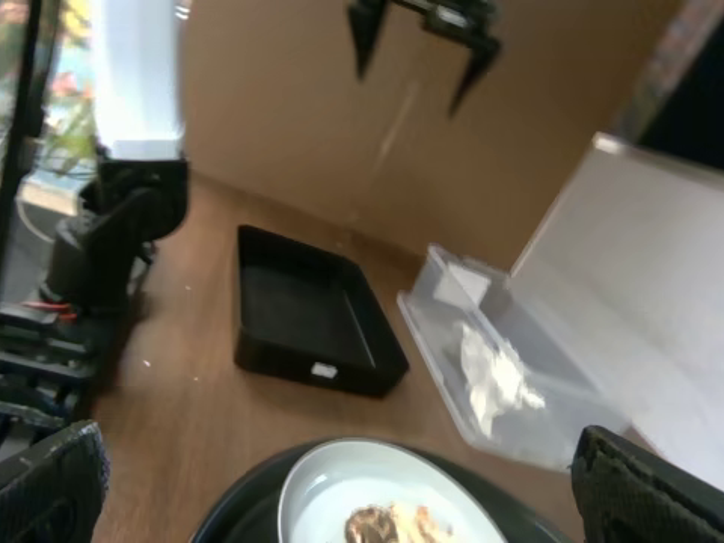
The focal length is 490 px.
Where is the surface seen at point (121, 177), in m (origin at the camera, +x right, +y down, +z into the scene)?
(-0.175, -0.069, 0.347)

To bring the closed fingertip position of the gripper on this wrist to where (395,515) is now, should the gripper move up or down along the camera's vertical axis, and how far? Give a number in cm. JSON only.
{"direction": "down", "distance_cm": 14.3}

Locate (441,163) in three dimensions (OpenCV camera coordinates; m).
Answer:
(0.156, -0.215, 0.981)

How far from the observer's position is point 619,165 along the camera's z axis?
0.957 m

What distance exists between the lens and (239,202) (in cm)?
86.2

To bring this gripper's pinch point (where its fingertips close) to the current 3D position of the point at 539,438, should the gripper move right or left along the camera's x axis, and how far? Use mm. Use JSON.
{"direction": "right", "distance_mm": 201}

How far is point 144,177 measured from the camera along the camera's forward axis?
354mm

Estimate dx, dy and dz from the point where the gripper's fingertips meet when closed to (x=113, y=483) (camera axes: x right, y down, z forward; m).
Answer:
(-0.152, 0.100, 0.206)

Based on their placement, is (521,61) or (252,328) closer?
(252,328)

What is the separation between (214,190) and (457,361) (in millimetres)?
521

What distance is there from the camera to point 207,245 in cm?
65.8

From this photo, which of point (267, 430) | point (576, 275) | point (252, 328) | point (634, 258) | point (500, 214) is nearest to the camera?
point (267, 430)

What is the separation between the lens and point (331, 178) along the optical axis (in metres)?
0.954

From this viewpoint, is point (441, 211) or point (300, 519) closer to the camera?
point (300, 519)

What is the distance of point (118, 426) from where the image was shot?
339 millimetres

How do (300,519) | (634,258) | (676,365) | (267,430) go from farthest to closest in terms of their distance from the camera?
(634,258) > (676,365) > (267,430) > (300,519)

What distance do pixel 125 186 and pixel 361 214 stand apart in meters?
0.674

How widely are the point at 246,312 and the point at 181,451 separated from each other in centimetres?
21.7

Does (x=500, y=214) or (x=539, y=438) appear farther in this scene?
(x=500, y=214)

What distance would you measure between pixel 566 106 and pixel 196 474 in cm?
94.4

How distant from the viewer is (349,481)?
1.254 ft

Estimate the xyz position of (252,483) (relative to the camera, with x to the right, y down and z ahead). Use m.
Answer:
(-0.073, 0.141, 0.322)

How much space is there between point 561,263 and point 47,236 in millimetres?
896

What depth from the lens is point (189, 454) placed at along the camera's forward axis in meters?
0.347

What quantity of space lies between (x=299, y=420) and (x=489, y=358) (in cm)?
22.7

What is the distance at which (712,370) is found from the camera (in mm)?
690

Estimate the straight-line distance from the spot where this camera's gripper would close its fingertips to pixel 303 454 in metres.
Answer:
0.293
